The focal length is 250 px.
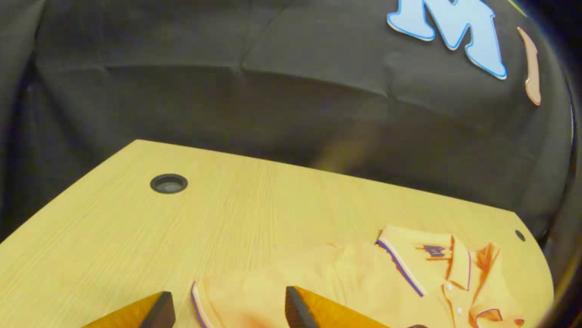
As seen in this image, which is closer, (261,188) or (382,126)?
(261,188)

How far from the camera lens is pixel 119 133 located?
1.601ft

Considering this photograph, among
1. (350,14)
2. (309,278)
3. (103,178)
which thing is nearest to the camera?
(309,278)

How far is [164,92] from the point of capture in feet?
1.515

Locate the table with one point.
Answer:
(106, 246)

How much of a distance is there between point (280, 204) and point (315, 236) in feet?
0.274

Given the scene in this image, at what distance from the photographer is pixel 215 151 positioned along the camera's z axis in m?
0.520

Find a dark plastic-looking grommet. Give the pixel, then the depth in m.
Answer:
(168, 182), 0.346 m

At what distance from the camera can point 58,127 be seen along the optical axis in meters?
0.462

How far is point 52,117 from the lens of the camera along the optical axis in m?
0.446

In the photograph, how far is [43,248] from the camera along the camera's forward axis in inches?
5.69

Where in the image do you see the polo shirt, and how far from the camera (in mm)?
[350,283], 240 mm

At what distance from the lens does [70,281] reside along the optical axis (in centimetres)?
13.1

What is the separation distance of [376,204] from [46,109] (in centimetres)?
91.4

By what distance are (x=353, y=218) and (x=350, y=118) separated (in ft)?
0.780

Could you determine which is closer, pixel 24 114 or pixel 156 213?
pixel 156 213

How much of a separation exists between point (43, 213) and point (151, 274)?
0.644ft

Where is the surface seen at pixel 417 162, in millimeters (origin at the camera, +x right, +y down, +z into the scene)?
(305, -11, 526)

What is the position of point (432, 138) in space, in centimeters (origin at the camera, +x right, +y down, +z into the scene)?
(34.0, -7.3, 50.4)

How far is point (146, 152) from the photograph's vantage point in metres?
0.423
